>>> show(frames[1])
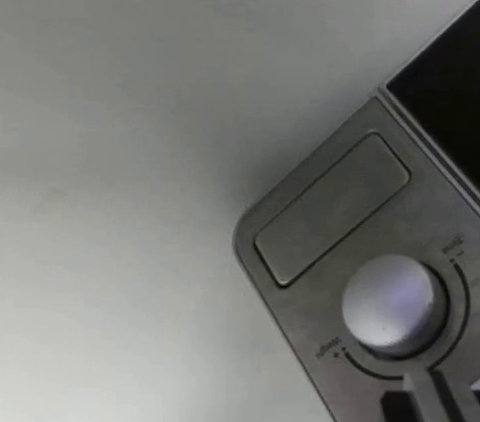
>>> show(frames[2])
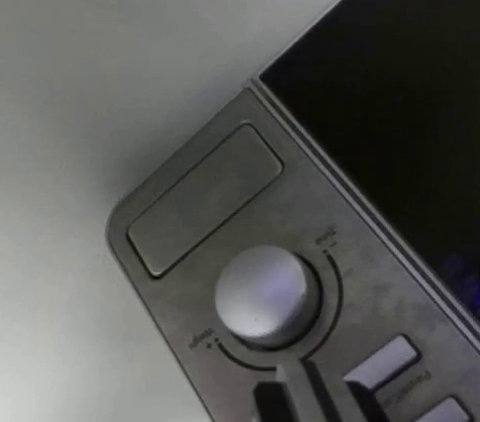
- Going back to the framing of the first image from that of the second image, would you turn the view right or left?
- Left
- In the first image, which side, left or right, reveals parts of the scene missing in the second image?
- Left
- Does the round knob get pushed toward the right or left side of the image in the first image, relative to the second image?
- Right
